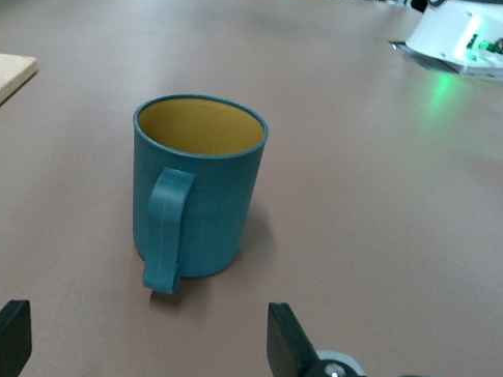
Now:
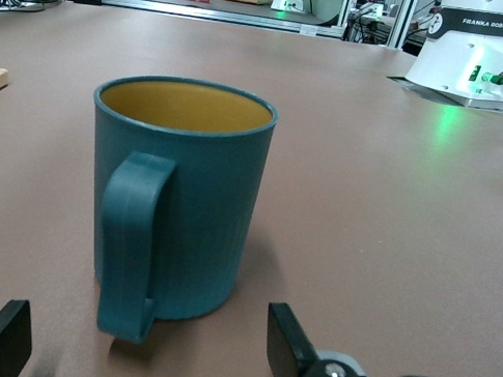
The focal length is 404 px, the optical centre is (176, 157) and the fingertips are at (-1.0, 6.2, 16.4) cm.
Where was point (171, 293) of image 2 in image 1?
[191, 259]
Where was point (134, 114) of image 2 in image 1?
[164, 137]
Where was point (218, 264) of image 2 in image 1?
[225, 239]
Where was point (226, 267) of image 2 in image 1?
[231, 241]
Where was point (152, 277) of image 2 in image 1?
[179, 250]
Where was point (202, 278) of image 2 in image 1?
[214, 249]
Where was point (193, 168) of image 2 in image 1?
[207, 179]
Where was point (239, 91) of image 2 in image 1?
[241, 106]
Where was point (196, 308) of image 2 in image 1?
[209, 269]
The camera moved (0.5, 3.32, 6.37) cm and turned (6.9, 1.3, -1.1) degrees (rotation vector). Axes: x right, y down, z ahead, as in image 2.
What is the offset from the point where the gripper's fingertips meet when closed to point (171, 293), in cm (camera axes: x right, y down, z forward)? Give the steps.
Same point in image 1: (191, 259)
Lens distortion: small
Corrected for the turn = (191, 259) rotated by (-6.9, -1.3, 1.1) degrees = (180, 313)
Shift in y = 313 - 293 = 20 px
Pixels from centre = 313 - 157 = 156 px
Depth = (focal length · move down - pixels from centre · move ahead) / shift = (404 · 3.32 - 156 · 6.37) / 20 = (1341.28 - 993.72) / 20 = 347.56 / 20 = 17.4 cm
Right of the camera = (x - centre x) · depth / focal length = (171 - 176) · 17.4 / 404 = -0.2 cm
Down from the camera = (y - centre y) · depth / focal length = (293 - 157) · 17.4 / 404 = 5.9 cm
Offset = (right, down, depth) - fingertips = (-0.2, 5.9, 17.4) - (-1.0, 6.2, 16.4) = (0.8, -0.3, 1.0) cm
Between the fingers? maybe
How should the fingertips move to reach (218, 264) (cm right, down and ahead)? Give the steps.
Same point in image 1: (225, 239)
Lens distortion: small
Corrected for the turn = (225, 239) rotated by (-6.9, -1.3, 1.1) degrees = (215, 292)
Shift in y = 292 - 264 = 28 px
Pixels from centre = 292 - 157 = 135 px
Depth = (focal length · move down - pixels from centre · move ahead) / shift = (404 · 3.32 - 135 · 6.37) / 28 = (1341.28 - 859.95) / 28 = 481.33 / 28 = 17.2 cm
Right of the camera = (x - centre x) · depth / focal length = (218 - 176) · 17.2 / 404 = 1.8 cm
Down from the camera = (y - centre y) · depth / focal length = (264 - 157) · 17.2 / 404 = 4.6 cm
Offset = (right, down, depth) - fingertips = (1.8, 4.6, 17.2) - (-1.0, 6.2, 16.4) = (2.8, -1.6, 0.8) cm
Between the fingers? maybe
